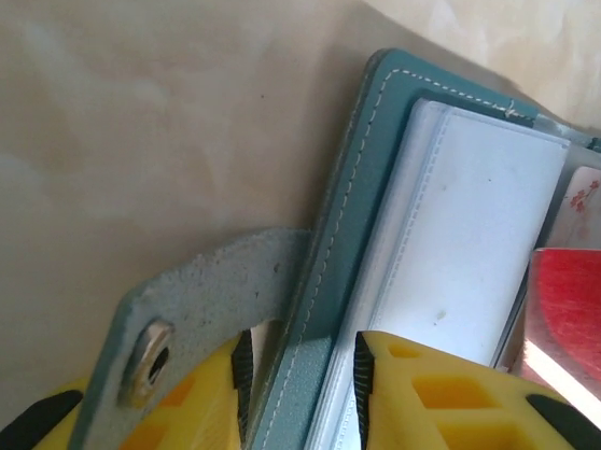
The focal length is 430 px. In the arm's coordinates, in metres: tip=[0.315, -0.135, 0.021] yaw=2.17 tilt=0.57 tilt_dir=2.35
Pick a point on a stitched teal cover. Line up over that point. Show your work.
Stitched teal cover: pixel (397, 79)
Going straight down, the gripper lands at: (304, 349)
Offset right in the picture ≈ 0.019 m
Offset up in the picture ≈ 0.057 m
Picture right, in the arm's axes = (cos(yaw), sin(yaw)) = (cos(2.17), sin(2.17)) = (-0.564, 0.826)
Picture up, in the arm's axes = (-sin(yaw), cos(yaw)) = (-0.826, -0.564)
Move = offset right × picture right + offset up × picture up = 0.019 × (-0.564, 0.826) + 0.057 × (-0.826, -0.564) = (-0.058, -0.016) m
Goal = tip + move = (0.315, -0.135) + (-0.058, -0.016) = (0.257, -0.151) m
Length of the move = √((-0.058)² + (-0.016)²) = 0.060 m
Lined up to begin with (within 0.02 m)? 0.060 ≥ 0.02, so no
